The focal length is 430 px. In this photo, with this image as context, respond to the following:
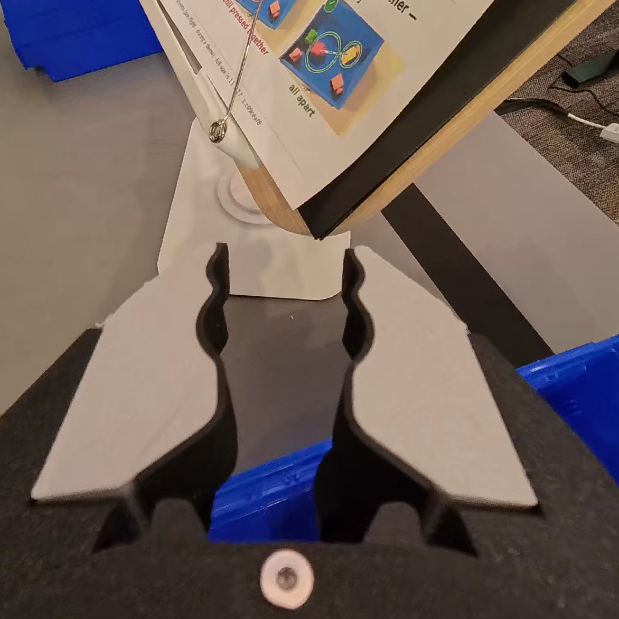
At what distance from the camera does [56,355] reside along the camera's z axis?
1.082ft

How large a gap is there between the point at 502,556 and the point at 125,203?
0.415m

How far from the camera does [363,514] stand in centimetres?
27.5

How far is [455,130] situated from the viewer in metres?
0.154

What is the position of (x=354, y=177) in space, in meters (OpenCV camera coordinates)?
(0.018, -0.055, 0.173)

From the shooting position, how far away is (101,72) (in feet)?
1.544

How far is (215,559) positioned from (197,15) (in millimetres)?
264

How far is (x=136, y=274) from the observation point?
36.3 cm

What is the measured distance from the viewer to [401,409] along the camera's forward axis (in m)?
0.077

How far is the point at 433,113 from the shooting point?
0.506 ft

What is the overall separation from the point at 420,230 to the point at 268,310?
0.161m

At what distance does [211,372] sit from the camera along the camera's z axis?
0.265 ft

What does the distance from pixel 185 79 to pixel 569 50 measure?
1985 millimetres

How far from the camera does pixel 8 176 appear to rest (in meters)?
0.402

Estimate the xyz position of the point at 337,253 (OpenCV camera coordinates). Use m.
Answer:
(0.023, -0.051, 0.378)

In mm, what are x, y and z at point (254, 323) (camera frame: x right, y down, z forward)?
(-46, 10, 350)

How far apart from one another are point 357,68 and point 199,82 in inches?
3.46
